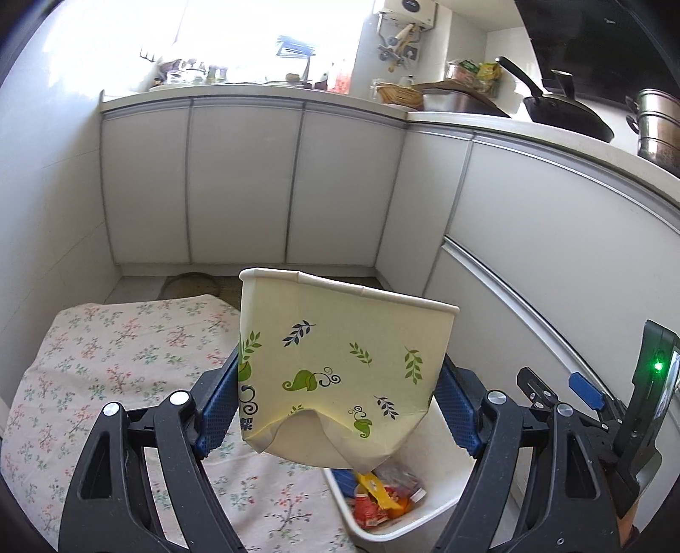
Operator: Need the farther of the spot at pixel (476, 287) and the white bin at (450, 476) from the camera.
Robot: the spot at pixel (476, 287)
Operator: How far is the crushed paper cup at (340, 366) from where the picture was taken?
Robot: ~9.1 cm
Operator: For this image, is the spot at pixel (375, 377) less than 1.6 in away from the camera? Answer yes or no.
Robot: no
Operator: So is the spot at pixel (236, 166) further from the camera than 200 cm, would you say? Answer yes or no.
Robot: no
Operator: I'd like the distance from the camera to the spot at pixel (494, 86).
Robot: ~89.5 cm
